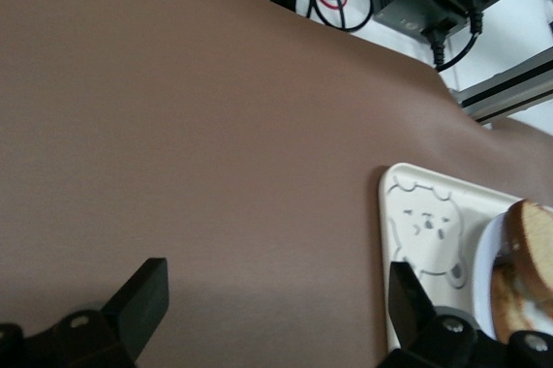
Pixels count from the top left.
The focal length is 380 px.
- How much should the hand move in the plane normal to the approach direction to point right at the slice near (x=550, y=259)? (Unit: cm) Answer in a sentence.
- The sideways and vertical offset from the gripper's axis to the slice near (x=550, y=259) is 25 cm to the right and 7 cm down.
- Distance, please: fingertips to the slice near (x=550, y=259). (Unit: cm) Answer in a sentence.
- Distance from the claw tips to the slice near (x=550, y=259) is estimated at 32 cm.
